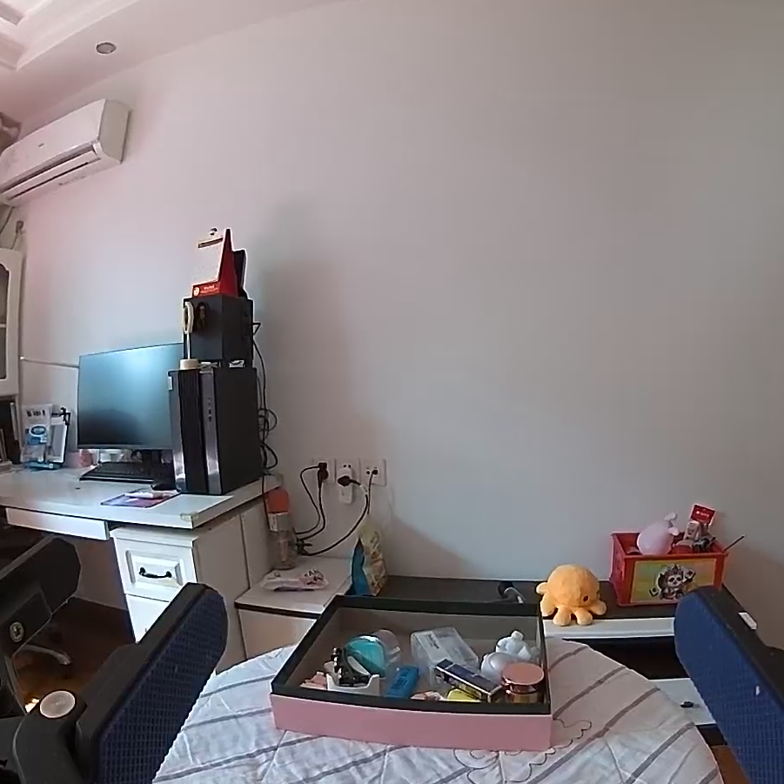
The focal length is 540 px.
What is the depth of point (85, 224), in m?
1.835
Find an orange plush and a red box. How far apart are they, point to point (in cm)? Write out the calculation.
Orange plush: at (570, 594), depth: about 138.9 cm
Red box: at (642, 579), depth: about 144.4 cm
Difference across the image: about 23.1 cm
Depth difference = 144.4 - 138.9 = 5.5 cm
Distance = sqrt(difference across the image^2 + depth difference^2) = sqrt(23.1^2 + 5.5^2) = 23.7 cm
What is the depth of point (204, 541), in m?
1.307
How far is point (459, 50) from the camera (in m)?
1.567
